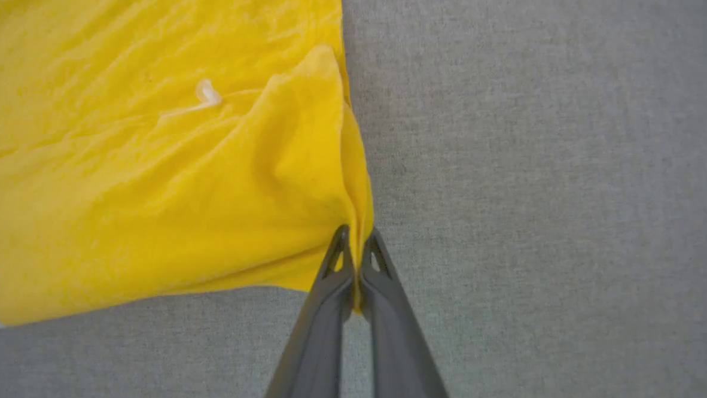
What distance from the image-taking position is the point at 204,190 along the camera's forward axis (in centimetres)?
11.9

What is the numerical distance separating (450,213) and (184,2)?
0.169 m

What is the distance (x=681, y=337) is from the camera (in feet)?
0.430

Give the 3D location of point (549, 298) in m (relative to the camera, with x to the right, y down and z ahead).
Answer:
(0.090, 0.046, 0.133)

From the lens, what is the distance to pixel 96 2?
148 mm

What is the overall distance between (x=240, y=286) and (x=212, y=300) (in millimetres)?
16

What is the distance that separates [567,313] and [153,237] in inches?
7.33

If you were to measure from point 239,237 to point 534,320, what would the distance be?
136 mm

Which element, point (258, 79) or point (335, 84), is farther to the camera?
point (258, 79)

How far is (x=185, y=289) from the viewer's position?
133 mm

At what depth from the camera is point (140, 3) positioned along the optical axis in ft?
0.480

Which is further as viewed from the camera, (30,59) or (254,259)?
(30,59)

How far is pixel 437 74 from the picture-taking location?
14.4 centimetres

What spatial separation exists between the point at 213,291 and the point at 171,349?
33mm

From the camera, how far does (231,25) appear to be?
0.143 meters

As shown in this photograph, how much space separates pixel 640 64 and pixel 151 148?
25.0 cm

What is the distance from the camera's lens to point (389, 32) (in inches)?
5.83

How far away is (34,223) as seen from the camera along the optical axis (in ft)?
0.422

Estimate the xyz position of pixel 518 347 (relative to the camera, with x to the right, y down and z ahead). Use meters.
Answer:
(0.075, 0.067, 0.132)

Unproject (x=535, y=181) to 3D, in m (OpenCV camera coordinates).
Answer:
(0.086, -0.008, 0.137)
